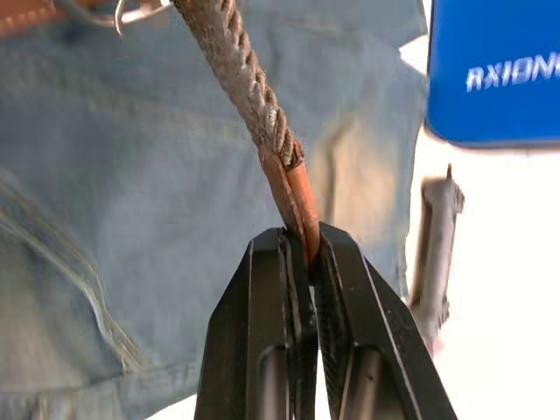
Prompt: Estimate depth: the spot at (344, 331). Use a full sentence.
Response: From the lens, the spot at (344, 331) is about 6.0 centimetres away.

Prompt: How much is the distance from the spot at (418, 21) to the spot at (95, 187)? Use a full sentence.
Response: The distance of the spot at (418, 21) from the spot at (95, 187) is about 41.3 centimetres.

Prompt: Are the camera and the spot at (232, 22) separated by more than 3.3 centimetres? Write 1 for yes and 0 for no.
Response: 1

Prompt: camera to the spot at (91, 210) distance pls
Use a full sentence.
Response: From where the picture was taken, the spot at (91, 210) is about 15.7 centimetres away.

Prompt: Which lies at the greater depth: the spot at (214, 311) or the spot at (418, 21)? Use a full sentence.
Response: Between the spot at (214, 311) and the spot at (418, 21), the more distant from the lens is the spot at (418, 21).

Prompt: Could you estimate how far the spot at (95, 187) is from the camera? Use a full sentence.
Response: Relative to the camera, the spot at (95, 187) sits at a depth of 15.7 centimetres.

